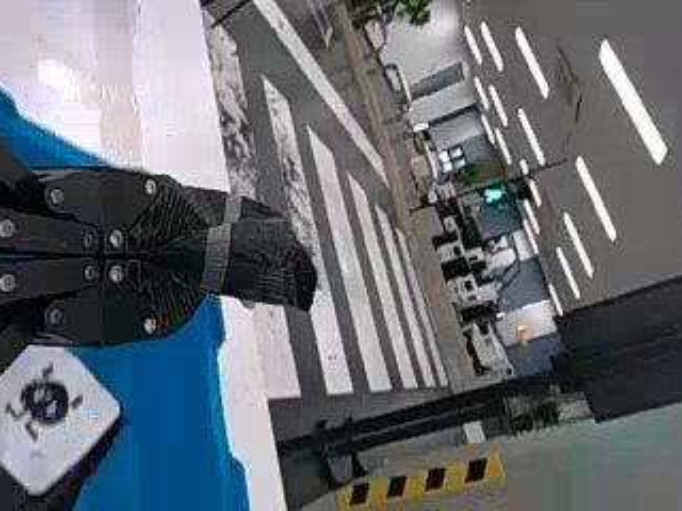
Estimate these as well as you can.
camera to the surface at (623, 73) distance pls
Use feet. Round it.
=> 13 feet
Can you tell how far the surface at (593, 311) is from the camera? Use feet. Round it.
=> 5 feet
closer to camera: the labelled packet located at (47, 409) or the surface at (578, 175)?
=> the labelled packet located at (47, 409)
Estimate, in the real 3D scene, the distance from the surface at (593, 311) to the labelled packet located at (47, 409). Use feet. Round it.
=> 5 feet
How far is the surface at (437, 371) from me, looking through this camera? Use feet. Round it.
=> 19 feet
